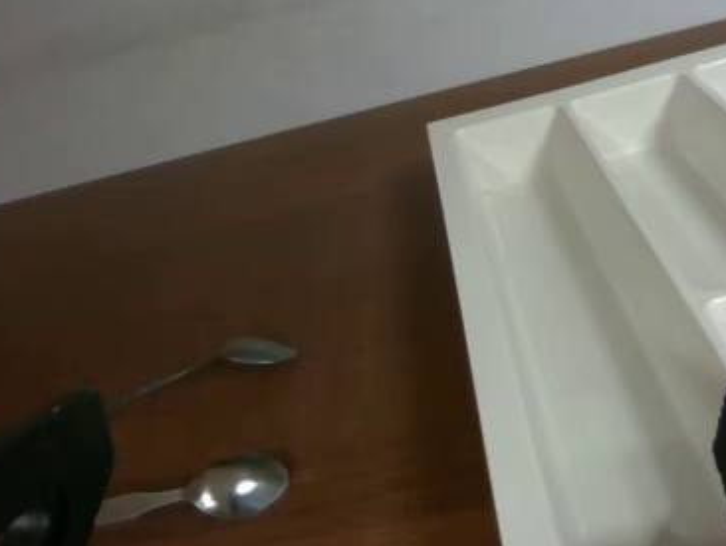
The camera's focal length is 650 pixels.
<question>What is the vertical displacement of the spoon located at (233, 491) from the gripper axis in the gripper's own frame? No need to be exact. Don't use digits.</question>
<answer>Seventeen centimetres down</answer>
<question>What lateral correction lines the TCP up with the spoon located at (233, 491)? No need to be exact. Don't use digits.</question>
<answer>Eight centimetres to the left</answer>
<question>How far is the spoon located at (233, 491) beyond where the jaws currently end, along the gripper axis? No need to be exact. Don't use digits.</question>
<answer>Twelve centimetres</answer>
